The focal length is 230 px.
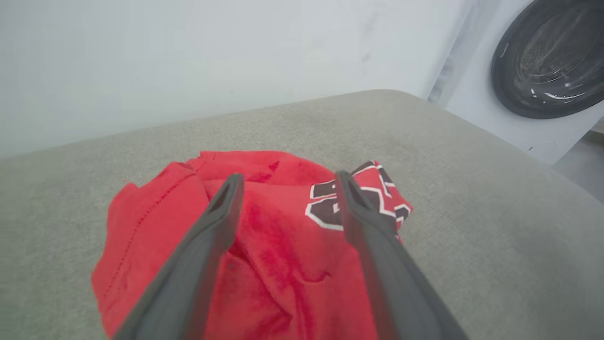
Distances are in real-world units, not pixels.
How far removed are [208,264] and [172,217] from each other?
0.09m

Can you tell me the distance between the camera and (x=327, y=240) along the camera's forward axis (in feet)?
0.44

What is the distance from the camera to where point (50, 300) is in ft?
0.48

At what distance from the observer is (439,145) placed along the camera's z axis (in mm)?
383

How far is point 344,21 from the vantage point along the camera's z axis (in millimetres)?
548

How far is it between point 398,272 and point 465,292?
0.20m

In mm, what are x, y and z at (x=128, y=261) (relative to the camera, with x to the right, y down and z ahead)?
(-95, 55, 125)

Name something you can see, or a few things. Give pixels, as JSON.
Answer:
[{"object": "washer door", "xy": [548, 57]}]

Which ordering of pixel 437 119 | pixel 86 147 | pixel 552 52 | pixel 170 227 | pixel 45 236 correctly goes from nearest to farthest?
pixel 170 227
pixel 45 236
pixel 86 147
pixel 437 119
pixel 552 52

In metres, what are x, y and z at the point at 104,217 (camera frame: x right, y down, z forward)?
(-0.175, 0.049, 0.200)

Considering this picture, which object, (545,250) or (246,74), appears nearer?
(545,250)

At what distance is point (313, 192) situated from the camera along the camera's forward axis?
17.9cm

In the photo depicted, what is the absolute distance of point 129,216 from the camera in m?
0.14

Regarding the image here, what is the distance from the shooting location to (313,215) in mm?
142

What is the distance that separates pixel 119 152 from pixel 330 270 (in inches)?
11.34

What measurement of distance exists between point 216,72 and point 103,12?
8.02 inches

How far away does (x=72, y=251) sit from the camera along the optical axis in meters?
0.17

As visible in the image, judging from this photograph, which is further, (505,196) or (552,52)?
(552,52)
